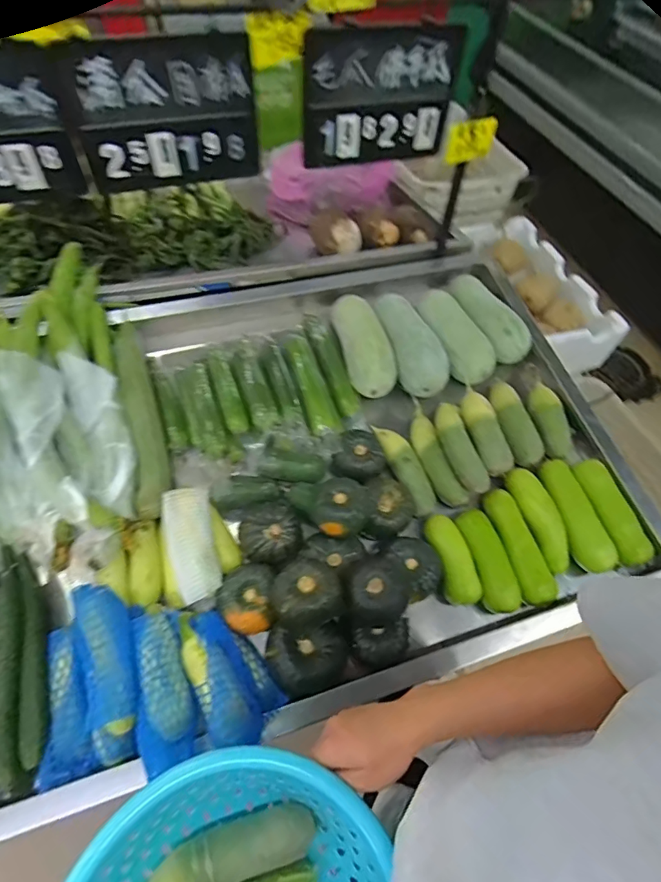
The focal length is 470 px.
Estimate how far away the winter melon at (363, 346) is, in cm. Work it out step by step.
Endpoints: (348, 294), (382, 398)
Real size ≈ 23.5 cm
Size in pixels = √((382 - 348)² + (398 - 294)²) = 109 px
Depth = focal length · real size / size in pixels = 470 · 23.5 / 109 = 101.3 cm
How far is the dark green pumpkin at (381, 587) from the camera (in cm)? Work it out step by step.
Endpoints: (377, 555), (377, 627)
Real size ≈ 11.3 cm
Size in pixels = 627 - 555 = 72 px
Depth = focal length · real size / size in pixels = 470 · 11.3 / 72 = 73.8 cm
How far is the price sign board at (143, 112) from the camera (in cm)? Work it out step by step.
Endpoints: (63, 103), (255, 103)
Real size ≈ 32.3 cm
Size in pixels = 255 - 63 = 192 px
Depth = focal length · real size / size in pixels = 470 · 32.3 / 192 = 79.1 cm
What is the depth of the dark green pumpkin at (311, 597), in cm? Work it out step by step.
Endpoints: (270, 593), (343, 593)
Real size ≈ 11.3 cm
Size in pixels = 343 - 270 = 73 px
Depth = focal length · real size / size in pixels = 470 · 11.3 / 73 = 72.8 cm
